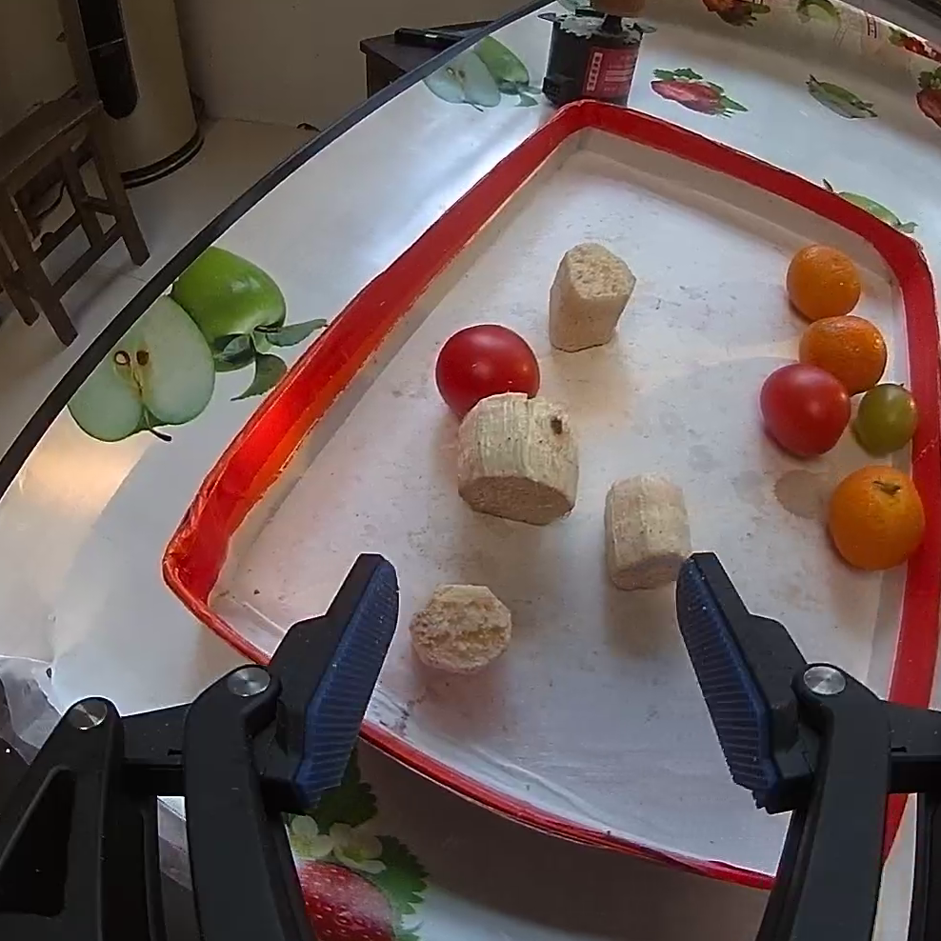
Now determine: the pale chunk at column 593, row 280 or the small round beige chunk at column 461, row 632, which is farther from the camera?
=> The pale chunk is further away.
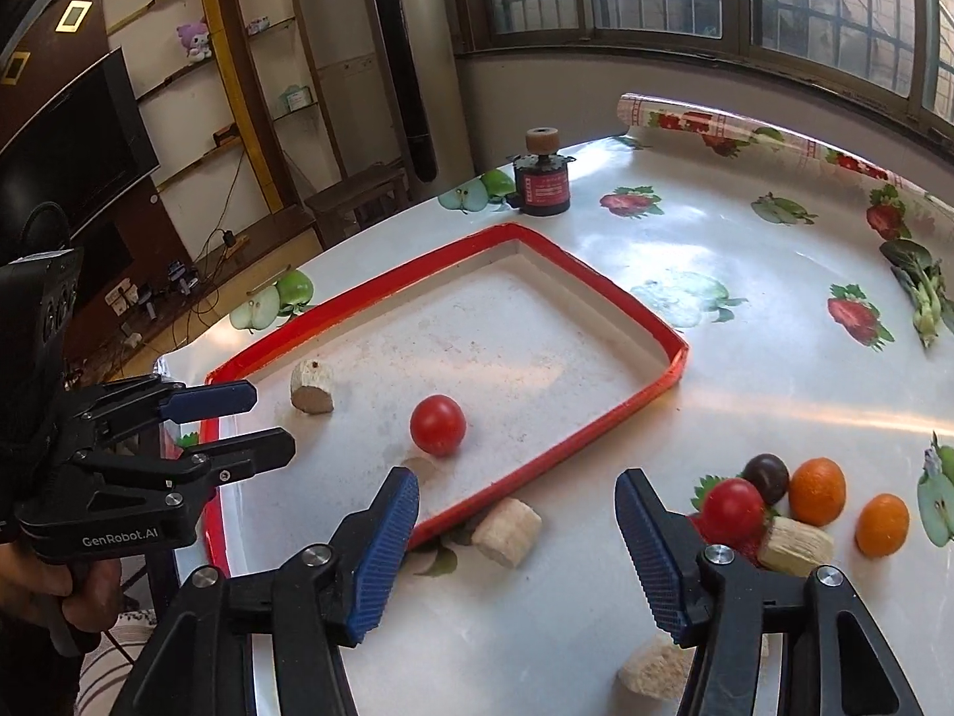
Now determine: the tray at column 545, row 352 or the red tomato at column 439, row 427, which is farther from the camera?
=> The tray is further away.
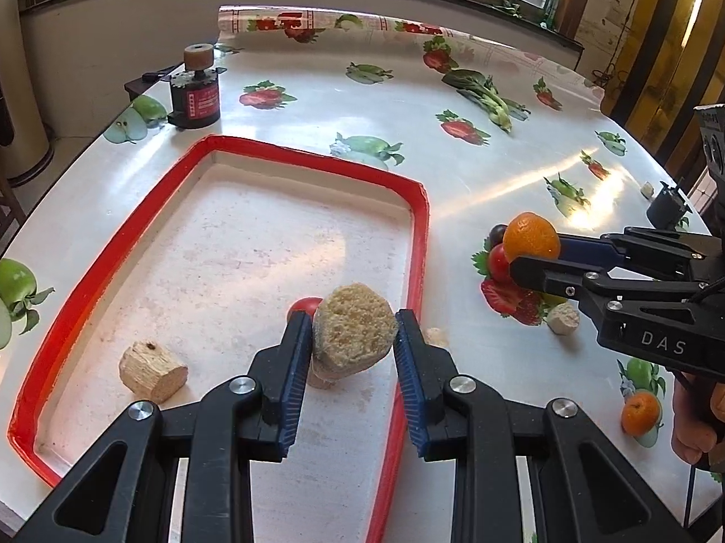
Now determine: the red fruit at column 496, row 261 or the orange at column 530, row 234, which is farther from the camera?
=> The red fruit is further away.
